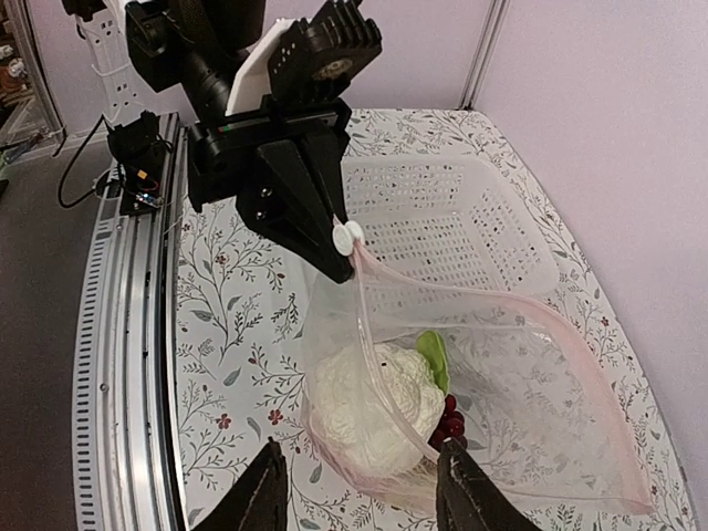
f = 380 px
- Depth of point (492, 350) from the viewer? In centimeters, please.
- 49.7 centimeters
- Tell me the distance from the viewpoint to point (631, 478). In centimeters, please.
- 38.6 centimeters
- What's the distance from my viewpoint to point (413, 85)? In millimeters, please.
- 862 millimeters
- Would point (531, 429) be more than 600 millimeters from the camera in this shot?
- no
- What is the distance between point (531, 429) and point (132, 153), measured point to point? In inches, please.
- 28.8 inches
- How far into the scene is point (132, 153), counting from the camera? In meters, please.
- 0.530 meters
